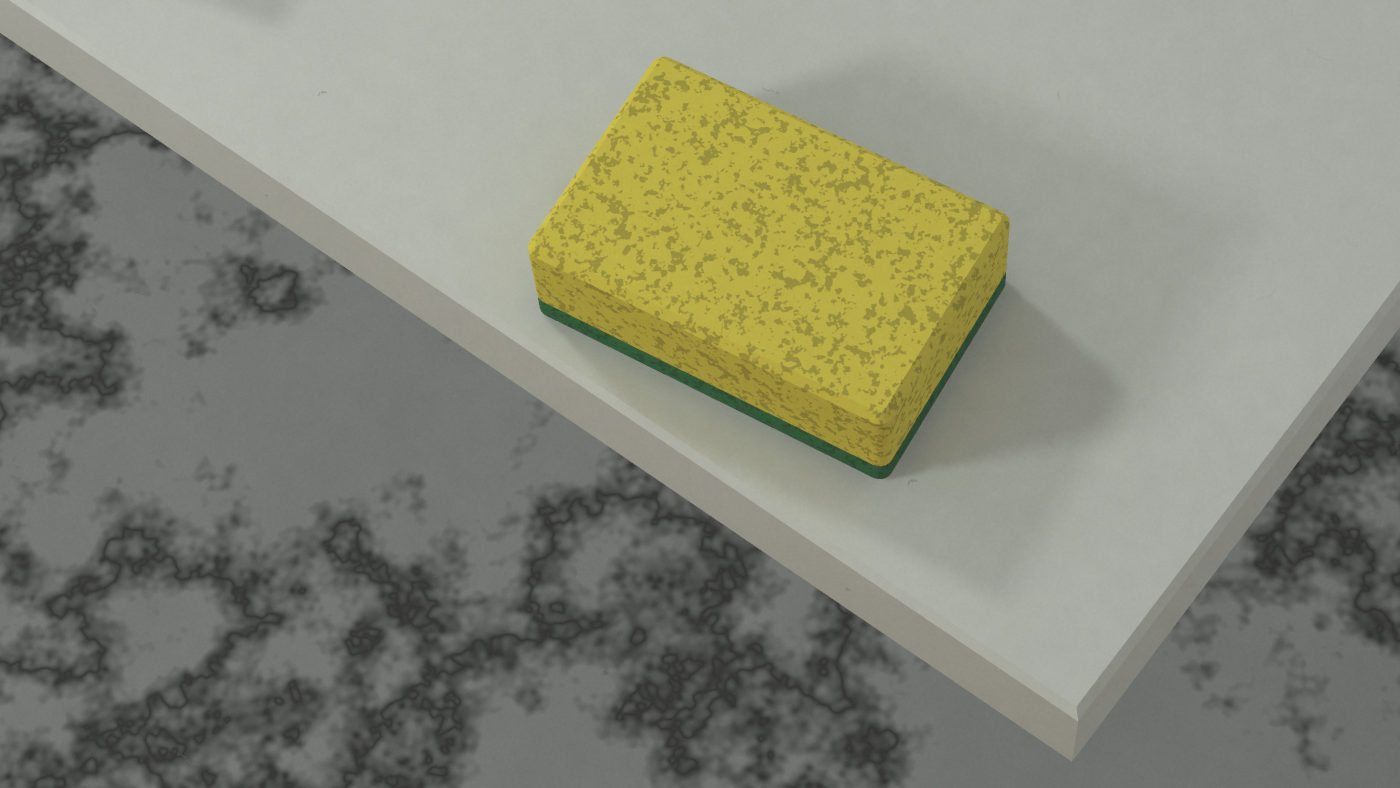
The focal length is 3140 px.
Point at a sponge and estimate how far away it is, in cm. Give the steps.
Location: (771, 265)
Opposite edges: (580, 168), (961, 356)
Apparent size = √((961 − 580)² + (356 − 168)²) = 425 px
True size ≈ 10.1 cm
Depth = focal length × true size ÷ apparent size = 3140 × 10.1 ÷ 425 = 74.6 cm
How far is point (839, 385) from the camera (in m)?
0.72
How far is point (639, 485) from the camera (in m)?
1.59
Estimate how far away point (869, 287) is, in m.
0.73
